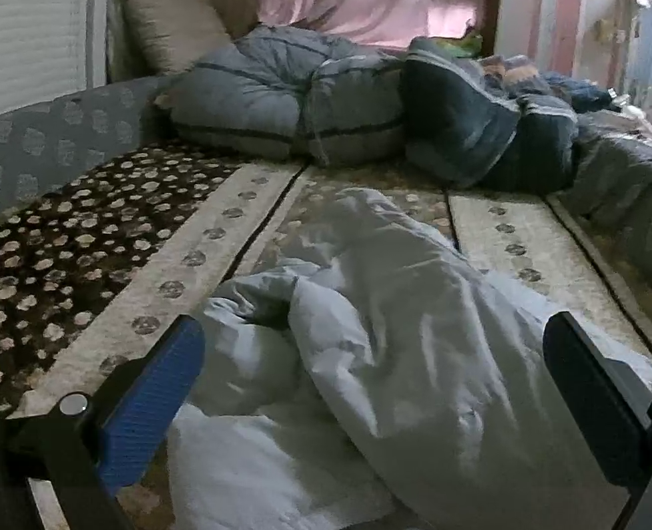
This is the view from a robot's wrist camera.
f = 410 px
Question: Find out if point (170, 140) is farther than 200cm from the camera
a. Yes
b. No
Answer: b. No

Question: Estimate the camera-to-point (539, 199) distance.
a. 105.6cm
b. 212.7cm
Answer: a. 105.6cm

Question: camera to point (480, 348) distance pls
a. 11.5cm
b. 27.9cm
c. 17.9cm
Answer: b. 27.9cm

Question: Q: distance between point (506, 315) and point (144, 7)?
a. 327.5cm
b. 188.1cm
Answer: b. 188.1cm

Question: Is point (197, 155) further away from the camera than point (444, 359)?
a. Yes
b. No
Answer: a. Yes

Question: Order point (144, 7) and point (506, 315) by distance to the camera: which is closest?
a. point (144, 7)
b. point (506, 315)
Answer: b. point (506, 315)

